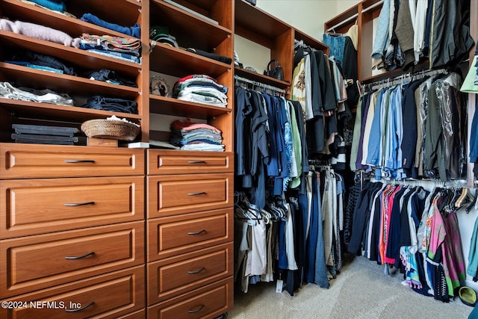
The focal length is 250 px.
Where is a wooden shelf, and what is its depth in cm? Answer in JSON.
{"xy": [185, 107], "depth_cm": 172.9}
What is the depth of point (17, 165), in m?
1.107
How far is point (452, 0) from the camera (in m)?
1.803
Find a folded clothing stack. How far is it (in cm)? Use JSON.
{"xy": [113, 46], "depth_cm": 136.9}
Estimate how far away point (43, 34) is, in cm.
124.4
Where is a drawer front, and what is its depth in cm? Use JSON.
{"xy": [188, 193], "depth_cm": 154.5}
